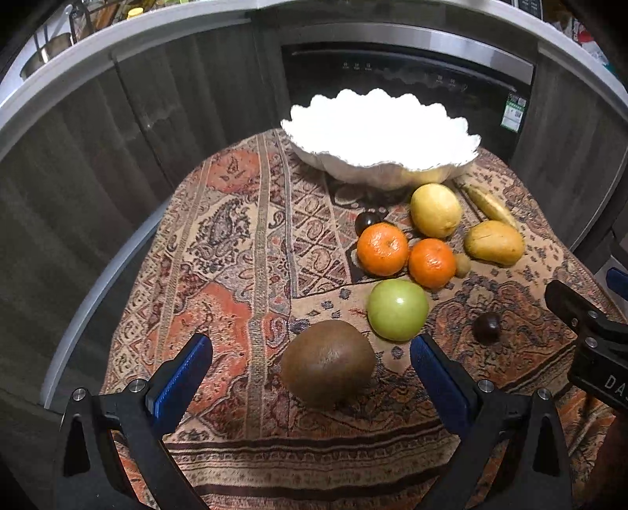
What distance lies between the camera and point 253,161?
14.36 inches

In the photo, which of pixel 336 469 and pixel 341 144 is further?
pixel 341 144

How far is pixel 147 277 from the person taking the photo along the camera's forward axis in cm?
24.7

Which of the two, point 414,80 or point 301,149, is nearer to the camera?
point 301,149

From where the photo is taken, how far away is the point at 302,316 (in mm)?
203

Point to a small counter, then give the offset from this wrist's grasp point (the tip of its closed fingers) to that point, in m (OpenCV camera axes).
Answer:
[243,243], offset (-0.073, -0.060, 0.127)

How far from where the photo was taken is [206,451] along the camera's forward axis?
0.14 meters

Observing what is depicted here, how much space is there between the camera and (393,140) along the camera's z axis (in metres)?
0.35

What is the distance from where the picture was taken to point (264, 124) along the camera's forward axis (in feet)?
1.92

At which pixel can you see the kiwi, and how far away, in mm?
[328, 363], 137 mm

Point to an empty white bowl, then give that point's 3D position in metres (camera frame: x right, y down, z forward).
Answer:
[381, 137], at (0.120, -0.219, 0.357)

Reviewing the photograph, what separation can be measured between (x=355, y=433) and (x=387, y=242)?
15.7cm

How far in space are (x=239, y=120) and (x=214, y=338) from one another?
0.53m

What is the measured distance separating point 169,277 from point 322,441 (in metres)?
0.23

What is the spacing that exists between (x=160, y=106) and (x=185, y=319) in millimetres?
397

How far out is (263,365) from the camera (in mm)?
181

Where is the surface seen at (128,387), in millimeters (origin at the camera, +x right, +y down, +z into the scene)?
(-66, 44, 61)

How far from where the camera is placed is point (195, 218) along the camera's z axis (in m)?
0.30

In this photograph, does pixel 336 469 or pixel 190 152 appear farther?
pixel 190 152

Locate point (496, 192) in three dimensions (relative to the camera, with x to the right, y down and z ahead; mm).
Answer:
(281, -113, 273)
